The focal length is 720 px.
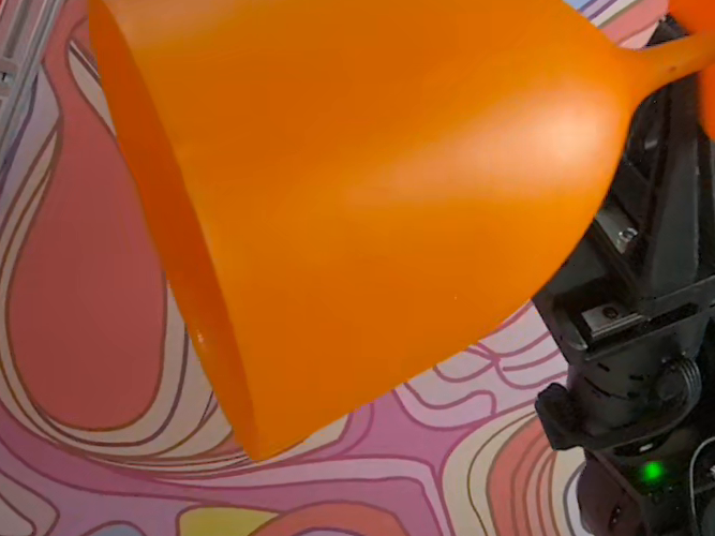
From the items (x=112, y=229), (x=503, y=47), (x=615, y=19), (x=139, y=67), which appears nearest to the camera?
(x=139, y=67)

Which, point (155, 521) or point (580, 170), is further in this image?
point (155, 521)

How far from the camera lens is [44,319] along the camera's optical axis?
2.376ft

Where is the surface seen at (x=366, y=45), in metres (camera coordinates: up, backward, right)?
(0.035, -0.123, 0.002)

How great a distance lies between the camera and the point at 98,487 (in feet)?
2.418

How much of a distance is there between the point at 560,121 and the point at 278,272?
0.063 metres

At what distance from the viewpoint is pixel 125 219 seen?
70.8 centimetres

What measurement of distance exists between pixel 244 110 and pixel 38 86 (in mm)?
666

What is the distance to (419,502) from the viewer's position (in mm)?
709

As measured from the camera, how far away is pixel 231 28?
0.388 feet

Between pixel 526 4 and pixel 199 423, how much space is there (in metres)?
0.638

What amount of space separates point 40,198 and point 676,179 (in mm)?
632

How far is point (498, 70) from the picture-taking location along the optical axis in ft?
0.430

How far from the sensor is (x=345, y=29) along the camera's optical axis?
0.123 meters

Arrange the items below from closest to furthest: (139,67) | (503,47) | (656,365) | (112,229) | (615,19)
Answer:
(139,67)
(503,47)
(656,365)
(615,19)
(112,229)

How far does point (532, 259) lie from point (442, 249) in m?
0.024

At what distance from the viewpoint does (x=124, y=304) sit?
0.716 metres

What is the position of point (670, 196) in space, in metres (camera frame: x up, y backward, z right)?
(0.022, -0.225, 0.103)

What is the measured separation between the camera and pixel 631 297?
0.248 m

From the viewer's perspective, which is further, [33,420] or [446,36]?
[33,420]

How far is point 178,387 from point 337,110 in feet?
2.093

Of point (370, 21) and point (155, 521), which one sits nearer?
point (370, 21)

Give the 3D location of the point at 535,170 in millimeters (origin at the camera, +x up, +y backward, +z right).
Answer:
(17, -135, 35)
